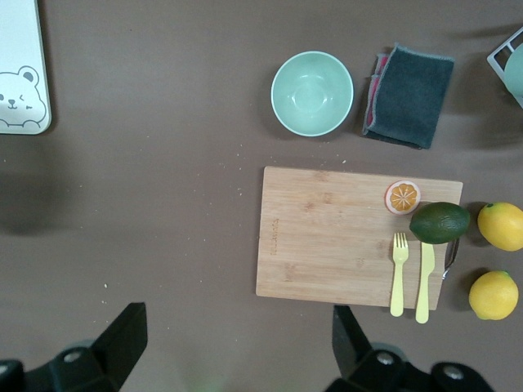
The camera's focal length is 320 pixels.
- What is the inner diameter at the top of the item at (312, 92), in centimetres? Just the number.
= 11
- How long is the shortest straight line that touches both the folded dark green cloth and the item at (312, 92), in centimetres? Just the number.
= 3
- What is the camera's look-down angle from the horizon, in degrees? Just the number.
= 77
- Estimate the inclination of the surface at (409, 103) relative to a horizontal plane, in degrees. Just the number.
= 8
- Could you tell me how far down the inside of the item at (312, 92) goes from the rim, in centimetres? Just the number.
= 4
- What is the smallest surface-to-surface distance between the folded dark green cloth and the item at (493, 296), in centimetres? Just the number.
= 24
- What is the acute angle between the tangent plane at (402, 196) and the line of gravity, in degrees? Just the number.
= 87
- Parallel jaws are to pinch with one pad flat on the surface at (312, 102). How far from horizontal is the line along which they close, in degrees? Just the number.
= 85
